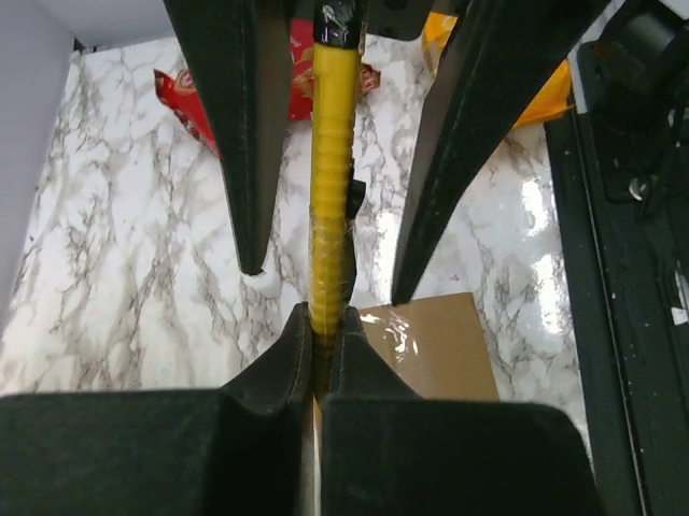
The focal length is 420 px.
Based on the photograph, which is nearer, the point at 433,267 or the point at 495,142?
the point at 495,142

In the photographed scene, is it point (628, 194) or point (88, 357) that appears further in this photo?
point (88, 357)

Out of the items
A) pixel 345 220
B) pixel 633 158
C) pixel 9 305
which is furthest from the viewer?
pixel 9 305

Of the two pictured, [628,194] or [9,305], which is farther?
[9,305]

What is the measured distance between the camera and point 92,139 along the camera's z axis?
63.3 cm

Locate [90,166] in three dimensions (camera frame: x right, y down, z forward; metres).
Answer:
(-0.379, -0.144, 0.617)

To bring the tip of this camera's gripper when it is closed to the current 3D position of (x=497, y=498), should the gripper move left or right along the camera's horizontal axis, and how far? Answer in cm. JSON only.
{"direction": "right", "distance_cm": 1.7}

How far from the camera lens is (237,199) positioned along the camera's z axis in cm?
10.2

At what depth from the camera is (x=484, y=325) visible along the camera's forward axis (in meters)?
0.424

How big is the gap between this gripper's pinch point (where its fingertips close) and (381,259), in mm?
323

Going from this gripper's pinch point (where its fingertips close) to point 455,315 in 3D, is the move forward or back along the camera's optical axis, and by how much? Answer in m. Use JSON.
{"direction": "forward", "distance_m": 0.190}

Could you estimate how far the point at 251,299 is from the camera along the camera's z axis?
0.492 metres

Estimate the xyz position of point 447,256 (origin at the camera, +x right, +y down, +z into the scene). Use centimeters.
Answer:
(10.7, -0.7, 45.3)

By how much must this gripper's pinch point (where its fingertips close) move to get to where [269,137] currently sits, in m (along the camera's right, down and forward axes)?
(-0.013, -0.050, -0.046)

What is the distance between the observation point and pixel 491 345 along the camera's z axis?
416mm

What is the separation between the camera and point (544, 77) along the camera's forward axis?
0.077 metres

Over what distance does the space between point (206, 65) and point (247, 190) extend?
0.029 metres

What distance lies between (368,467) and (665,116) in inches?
21.09

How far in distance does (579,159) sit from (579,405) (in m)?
0.256

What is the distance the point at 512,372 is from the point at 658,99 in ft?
0.912

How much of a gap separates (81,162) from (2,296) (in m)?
0.216

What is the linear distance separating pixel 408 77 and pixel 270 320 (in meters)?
0.346

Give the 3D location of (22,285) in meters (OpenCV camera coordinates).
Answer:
(-0.454, 0.031, 0.581)

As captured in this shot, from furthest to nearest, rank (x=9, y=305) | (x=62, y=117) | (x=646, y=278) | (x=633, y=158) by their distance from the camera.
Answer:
(x=62, y=117)
(x=9, y=305)
(x=633, y=158)
(x=646, y=278)

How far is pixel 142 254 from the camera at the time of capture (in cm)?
54.8

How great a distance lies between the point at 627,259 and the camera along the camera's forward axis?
16.18 inches

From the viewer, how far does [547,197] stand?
0.446 metres
